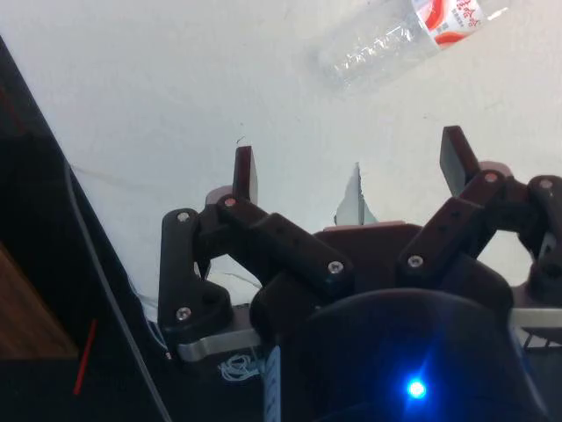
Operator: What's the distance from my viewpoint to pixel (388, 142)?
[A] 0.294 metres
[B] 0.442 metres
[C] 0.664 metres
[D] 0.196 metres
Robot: [C]
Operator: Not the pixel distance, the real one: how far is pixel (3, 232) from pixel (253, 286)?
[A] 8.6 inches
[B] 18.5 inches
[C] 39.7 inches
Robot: [B]
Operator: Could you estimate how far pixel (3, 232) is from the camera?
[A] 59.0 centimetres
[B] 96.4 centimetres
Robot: [B]
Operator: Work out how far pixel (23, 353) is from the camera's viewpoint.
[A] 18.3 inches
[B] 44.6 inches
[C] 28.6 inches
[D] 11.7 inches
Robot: [B]
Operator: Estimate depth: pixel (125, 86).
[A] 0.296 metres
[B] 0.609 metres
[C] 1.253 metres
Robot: [B]
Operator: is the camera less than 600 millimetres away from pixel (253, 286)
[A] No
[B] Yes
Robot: [A]
